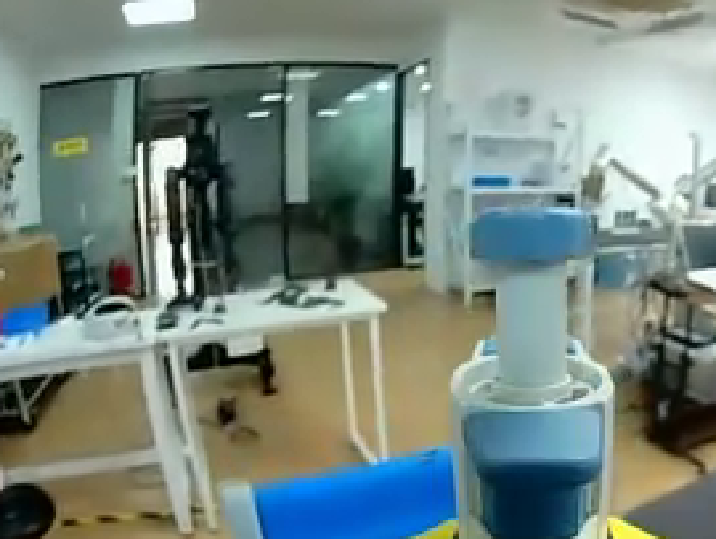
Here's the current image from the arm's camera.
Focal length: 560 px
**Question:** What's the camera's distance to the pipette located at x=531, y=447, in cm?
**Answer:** 7.1

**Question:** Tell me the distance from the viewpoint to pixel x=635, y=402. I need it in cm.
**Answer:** 256.5

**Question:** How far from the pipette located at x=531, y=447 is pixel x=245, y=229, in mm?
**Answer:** 5949

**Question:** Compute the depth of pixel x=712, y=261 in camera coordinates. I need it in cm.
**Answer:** 207.7

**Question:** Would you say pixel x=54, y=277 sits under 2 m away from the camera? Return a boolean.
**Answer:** false

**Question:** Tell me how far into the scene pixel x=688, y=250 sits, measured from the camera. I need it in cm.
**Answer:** 204.7

